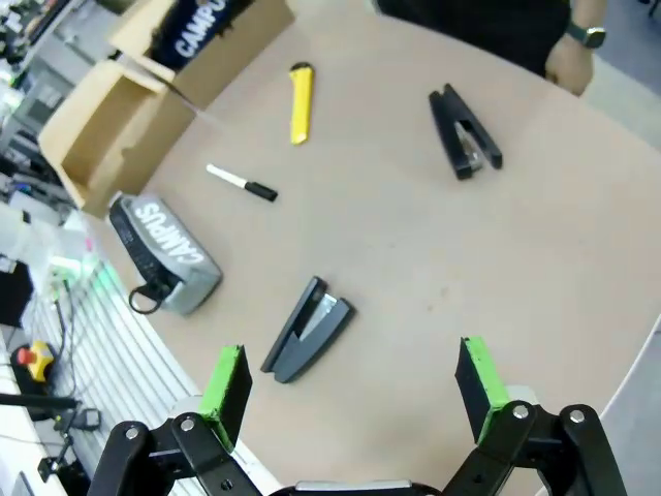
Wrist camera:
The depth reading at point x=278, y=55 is 57 centimetres.
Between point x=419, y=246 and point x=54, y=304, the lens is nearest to point x=419, y=246.
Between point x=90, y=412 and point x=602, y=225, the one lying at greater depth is point x=90, y=412.
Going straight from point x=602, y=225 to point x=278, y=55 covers 54 centimetres.
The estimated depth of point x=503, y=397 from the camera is 9 centimetres.
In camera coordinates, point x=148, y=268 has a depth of 41 centimetres.
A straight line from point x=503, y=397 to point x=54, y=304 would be 106 centimetres long.
